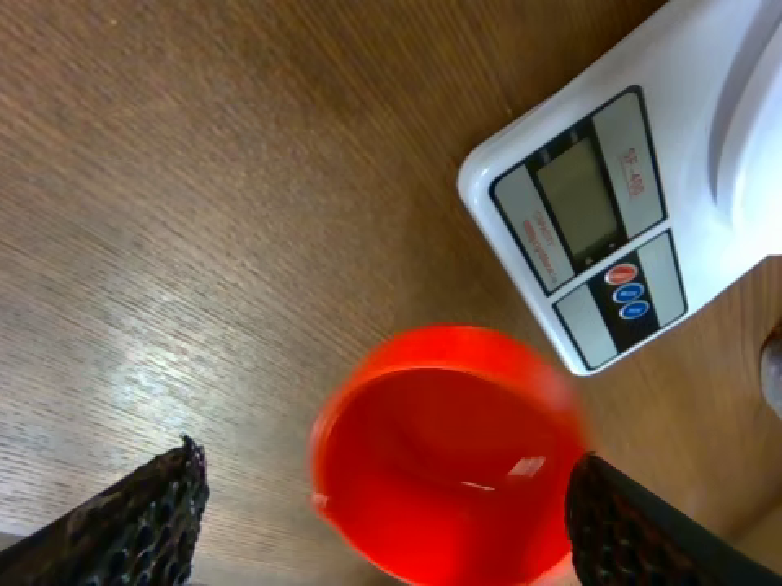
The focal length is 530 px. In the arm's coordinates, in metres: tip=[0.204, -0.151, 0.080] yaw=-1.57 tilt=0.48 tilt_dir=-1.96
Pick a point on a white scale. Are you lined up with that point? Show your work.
White scale: at (631, 189)
Going straight down, the gripper lands at: (352, 411)
Offset right in the picture: about 0.130 m
Offset up in the picture: about 0.002 m
Picture right, in the arm's axes = (cos(yaw), sin(yaw)) = (cos(-1.57), sin(-1.57)) = (0.001, -1.000)
Picture up, in the arm's axes = (-sin(yaw), cos(yaw)) = (1.000, 0.001)
Move = offset right * picture right + offset up * picture up = 0.130 * (0.001, -1.000) + 0.002 * (1.000, 0.001) = (0.002, -0.130) m
Goal = tip + move = (0.204, -0.151) + (0.002, -0.130) = (0.206, -0.281) m
Length of the move = sqrt(0.002^2 + (-0.130)^2) = 0.130 m
Lined up (within 0.02 m)? 0.130 >= 0.02, so no
